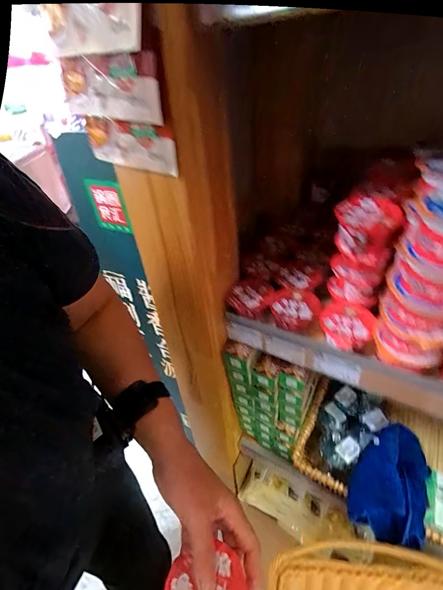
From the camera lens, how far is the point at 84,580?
34.31 inches

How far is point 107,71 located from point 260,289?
0.31m

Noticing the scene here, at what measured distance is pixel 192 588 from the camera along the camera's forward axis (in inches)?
9.81

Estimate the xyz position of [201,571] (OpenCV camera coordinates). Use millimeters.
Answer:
(-16, 223, 239)

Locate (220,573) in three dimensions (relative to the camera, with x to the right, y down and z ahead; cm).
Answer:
(-0.1, 23.5, 25.1)

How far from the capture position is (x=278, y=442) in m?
0.62

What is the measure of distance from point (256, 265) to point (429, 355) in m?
0.28

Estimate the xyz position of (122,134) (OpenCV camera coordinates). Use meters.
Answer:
(-0.102, -0.165, 0.305)

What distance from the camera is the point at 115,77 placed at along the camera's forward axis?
26.6 cm

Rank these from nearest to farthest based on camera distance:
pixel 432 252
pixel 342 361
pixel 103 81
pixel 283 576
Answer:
1. pixel 432 252
2. pixel 103 81
3. pixel 342 361
4. pixel 283 576

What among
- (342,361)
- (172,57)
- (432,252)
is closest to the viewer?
(432,252)

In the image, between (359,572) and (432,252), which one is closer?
(432,252)

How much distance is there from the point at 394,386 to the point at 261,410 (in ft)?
0.87

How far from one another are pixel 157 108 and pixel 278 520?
88.2 cm

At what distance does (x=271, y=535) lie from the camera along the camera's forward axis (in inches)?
29.09

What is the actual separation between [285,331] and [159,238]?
0.21 metres

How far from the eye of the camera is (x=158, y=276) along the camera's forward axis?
0.43 metres

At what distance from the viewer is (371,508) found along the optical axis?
0.51m

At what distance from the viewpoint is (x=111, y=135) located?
314 mm

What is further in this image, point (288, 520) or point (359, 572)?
point (288, 520)

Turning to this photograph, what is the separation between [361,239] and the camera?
34.1 centimetres

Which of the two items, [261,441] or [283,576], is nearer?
[283,576]

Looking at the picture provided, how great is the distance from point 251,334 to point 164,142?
0.941 feet
